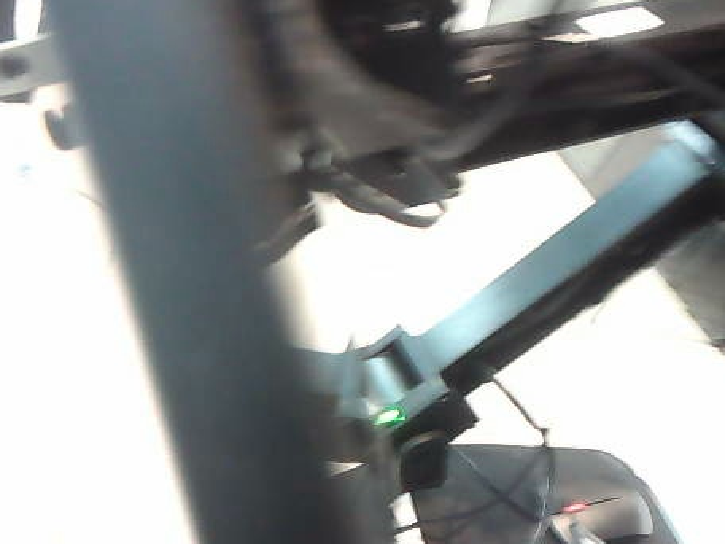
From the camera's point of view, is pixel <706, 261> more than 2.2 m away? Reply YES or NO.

YES

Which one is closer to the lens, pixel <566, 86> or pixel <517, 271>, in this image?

pixel <566, 86>

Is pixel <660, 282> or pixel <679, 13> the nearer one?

pixel <679, 13>

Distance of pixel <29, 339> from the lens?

approx. 0.50 m

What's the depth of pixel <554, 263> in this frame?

approx. 0.45 m

